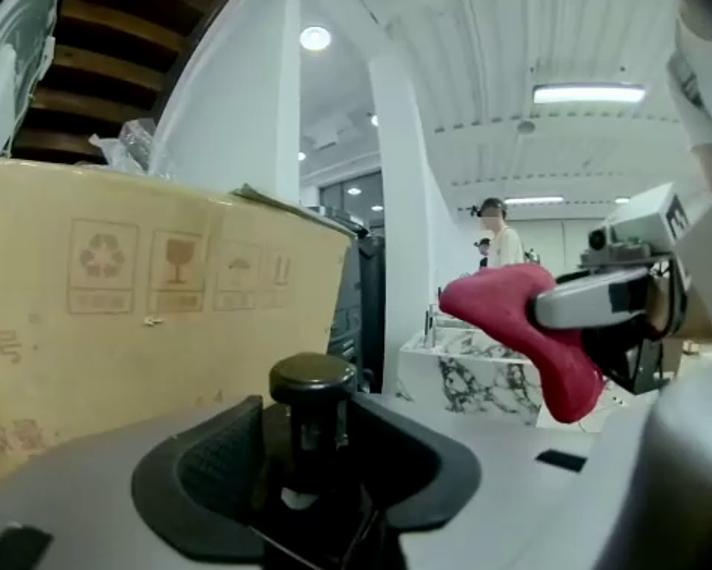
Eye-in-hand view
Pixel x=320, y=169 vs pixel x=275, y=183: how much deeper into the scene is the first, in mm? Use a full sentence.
With pixel x=275, y=183 set to zero depth, pixel x=320, y=169 sits at 4594 mm.
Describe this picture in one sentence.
A black gripper is in the foreground of a white-ceilinged room, with a large cardboard box on the left, another robot gripper holding a red cloth-like item on the right, and people in the background.
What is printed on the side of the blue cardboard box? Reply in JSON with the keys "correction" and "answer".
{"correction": "The cardboard box is tan, not blue.", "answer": "Packaging symbols, including a recycling sign, a glass and an umbrella."}
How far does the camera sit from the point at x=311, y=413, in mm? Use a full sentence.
In this image, the depth of the point at x=311, y=413 is roughly 82 mm.
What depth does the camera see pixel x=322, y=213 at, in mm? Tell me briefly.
Pixel x=322, y=213 is at a depth of 861 mm.
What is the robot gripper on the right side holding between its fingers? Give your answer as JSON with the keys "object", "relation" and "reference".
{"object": "red cloth-like item", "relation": "in", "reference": "the robot gripper on the right"}
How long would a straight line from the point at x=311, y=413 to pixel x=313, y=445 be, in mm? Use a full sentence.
The distance separating the point at x=311, y=413 and pixel x=313, y=445 is roughly 15 mm.
